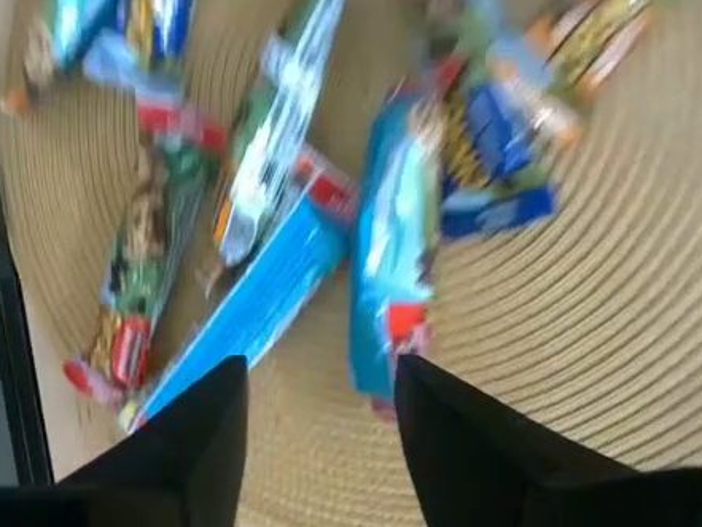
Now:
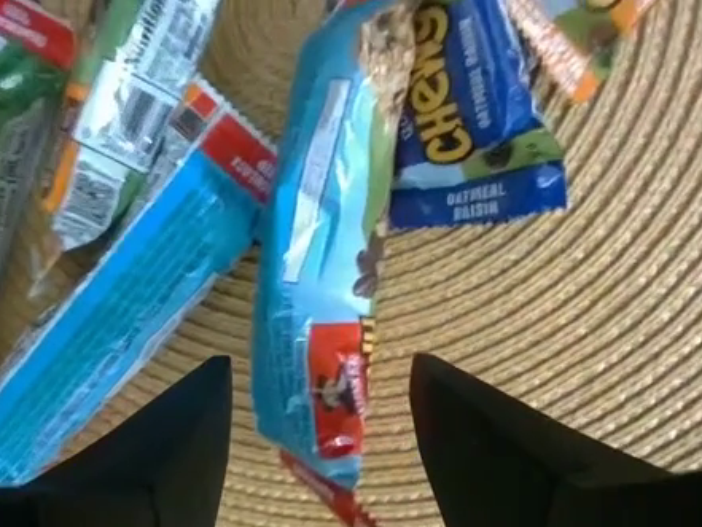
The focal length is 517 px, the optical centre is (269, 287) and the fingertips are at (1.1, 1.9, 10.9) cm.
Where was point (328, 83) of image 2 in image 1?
[388, 150]
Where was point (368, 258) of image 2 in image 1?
[424, 260]
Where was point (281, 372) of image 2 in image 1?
[369, 337]
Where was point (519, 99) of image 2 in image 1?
[518, 146]
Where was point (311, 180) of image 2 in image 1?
[380, 213]
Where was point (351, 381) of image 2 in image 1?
[418, 342]
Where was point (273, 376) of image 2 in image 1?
[363, 341]
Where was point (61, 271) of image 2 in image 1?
[221, 280]
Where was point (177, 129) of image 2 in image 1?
[292, 184]
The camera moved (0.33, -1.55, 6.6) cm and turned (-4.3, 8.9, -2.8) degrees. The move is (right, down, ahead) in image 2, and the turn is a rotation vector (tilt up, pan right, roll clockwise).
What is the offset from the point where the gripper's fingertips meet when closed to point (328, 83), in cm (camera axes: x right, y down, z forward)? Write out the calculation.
Same point in image 1: (388, 150)
Lens distortion: small
Corrected for the turn = (388, 150) rotated by (4.3, -8.9, 2.8) degrees = (315, 115)
Parallax in y = 115 - 83 = 32 px
Pixels from centre = 115 - 287 = -172 px
Depth = (focal length · move down - pixels from centre · move ahead) / parallax = (517 · (-1.55) - (-172) · 6.6) / 32 = (-801.35 - (-1135.2)) / 32 = 333.85 / 32 = 10.4 cm
Right of the camera = (x - centre x) · depth / focal length = (328 - 269) · 10.4 / 517 = 1.2 cm
Down from the camera = (y - centre y) · depth / focal length = (83 - 287) · 10.4 / 517 = -4.1 cm
Offset = (right, down, depth) - fingertips = (1.2, -4.1, 10.4) - (1.1, 1.9, 10.9) = (0.1, -6.0, -0.5) cm
Would the fingertips close on that exact spot? no
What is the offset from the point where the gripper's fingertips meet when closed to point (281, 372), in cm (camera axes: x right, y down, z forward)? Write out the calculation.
Same point in image 1: (369, 337)
Lens distortion: small
Corrected for the turn = (369, 337) rotated by (4.3, -8.9, 2.8) degrees = (286, 300)
Parallax in y = 300 - 372 = -72 px
Pixels from centre = 300 - 287 = 13 px
Depth = (focal length · move down - pixels from centre · move ahead) / parallax = (517 · (-1.55) - 13 · 6.6) / (-72) = (-801.35 - 85.8) / (-72) = -887.15 / (-72) = 12.3 cm
Right of the camera = (x - centre x) · depth / focal length = (281 - 269) · 12.3 / 517 = 0.3 cm
Down from the camera = (y - centre y) · depth / focal length = (372 - 287) · 12.3 / 517 = 2.0 cm
Offset = (right, down, depth) - fingertips = (0.3, 2.0, 12.3) - (1.1, 1.9, 10.9) = (-0.8, 0.1, 1.4) cm
Would the fingertips close on that exact spot? maybe
